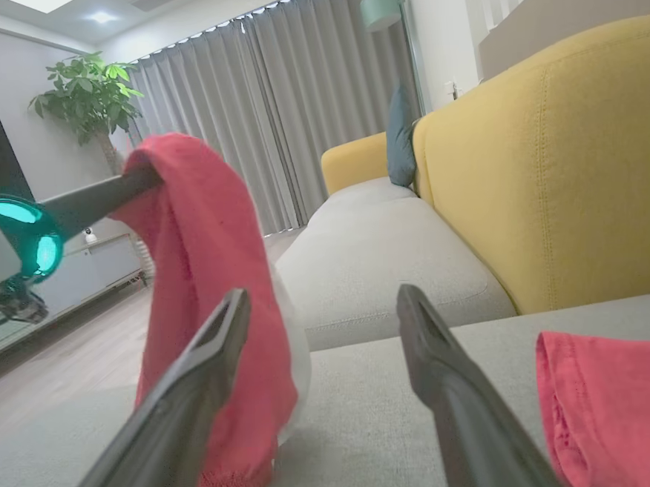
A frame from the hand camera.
(1) distance camera point 46,359
Round it.
Solution: The camera depth at point 46,359 is 76 inches.
(2) For point 621,439 and point 411,27, whose distance to the camera is larger?
Solution: Of point 621,439 and point 411,27, the more remote from the camera is point 411,27.
(3) For point 176,227 and point 516,319, which is farther from the camera?
Solution: Checking point 176,227 against point 516,319, the farther from the camera turns out to be point 516,319.
(4) farther from camera: point 333,116 than point 266,476? Answer yes or no.
Solution: Yes.
(5) What is the direct line distance between point 176,227 and point 46,359? Round it.
Solution: From point 176,227 to point 46,359 it is 91 inches.
